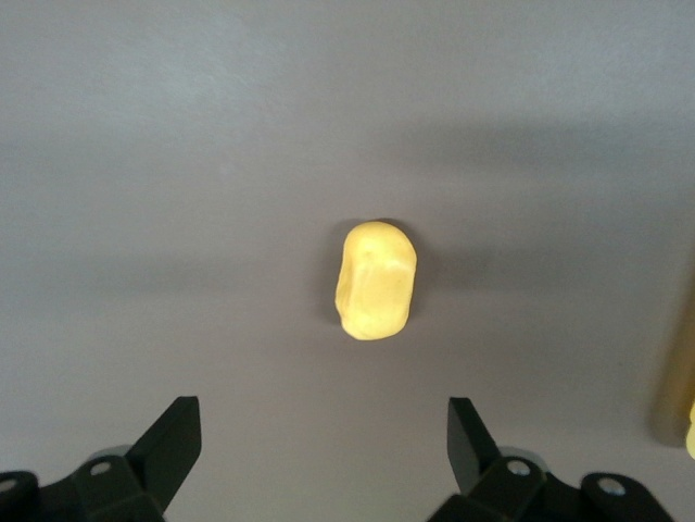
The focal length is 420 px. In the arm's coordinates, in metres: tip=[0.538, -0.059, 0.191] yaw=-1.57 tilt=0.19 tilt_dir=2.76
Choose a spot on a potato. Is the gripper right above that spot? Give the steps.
Potato: pixel (377, 281)
Where the gripper would land: (350, 300)
Gap right in the image ~ 0.020 m
Gap up in the image ~ 0.015 m
Image right, in the arm's axes = (cos(yaw), sin(yaw)) = (cos(-1.57), sin(-1.57)) = (0.001, -1.000)
Image up, in the arm's axes = (-sin(yaw), cos(yaw)) = (1.000, 0.001)
Move = gap right * image right + gap up * image up = 0.020 * (0.001, -1.000) + 0.015 * (1.000, 0.001) = (0.015, -0.020) m
Target = tip + move = (0.538, -0.059) + (0.015, -0.020) = (0.553, -0.079) m
Length of the move = sqrt(0.015**2 + (-0.020)**2) = 0.025 m
Lined up (within 0.02 m)? 0.025 >= 0.02, so no
